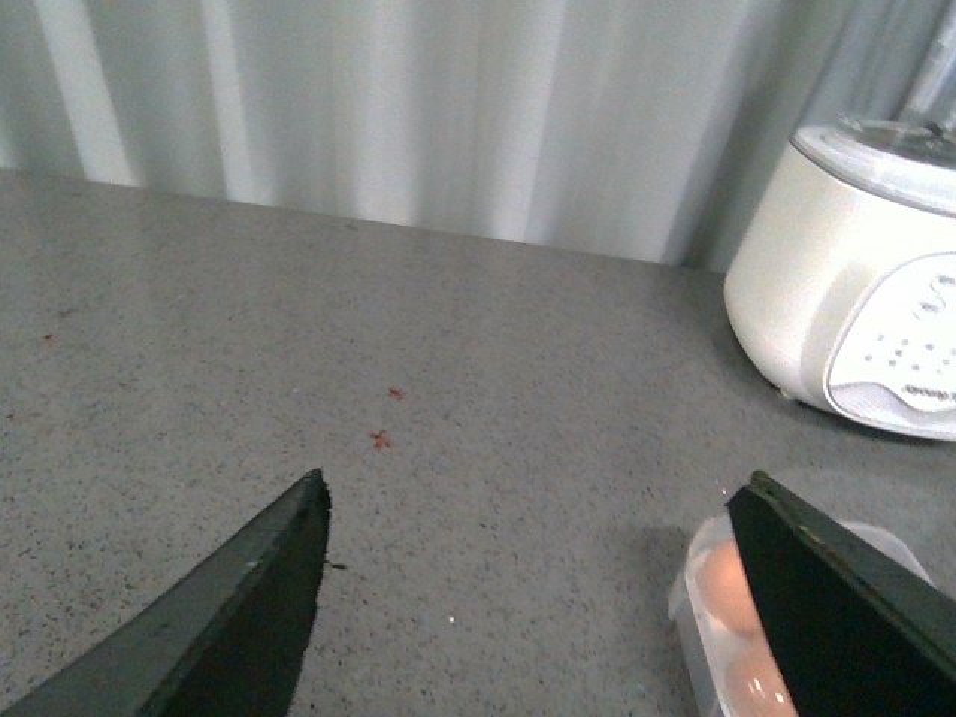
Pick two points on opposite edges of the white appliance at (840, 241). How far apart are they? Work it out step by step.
True size ~ 20.9 cm
Endpoints: (840, 126), (840, 413)
Size in the image = 413 - 126 = 287 px
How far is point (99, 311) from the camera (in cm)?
45.2
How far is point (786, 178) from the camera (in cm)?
44.5
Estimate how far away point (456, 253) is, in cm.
63.4
